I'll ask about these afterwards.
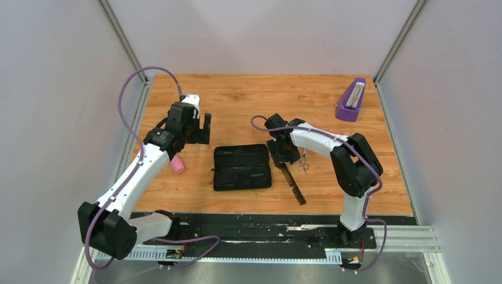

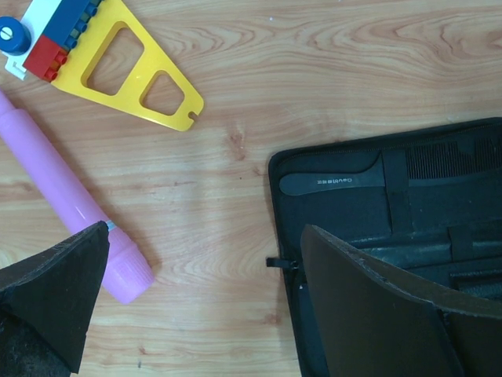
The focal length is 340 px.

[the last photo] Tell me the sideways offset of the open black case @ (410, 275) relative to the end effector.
Right: 5.8 centimeters.

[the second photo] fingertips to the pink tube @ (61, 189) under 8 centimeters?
No.

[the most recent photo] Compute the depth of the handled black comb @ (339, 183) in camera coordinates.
30.2 centimeters.

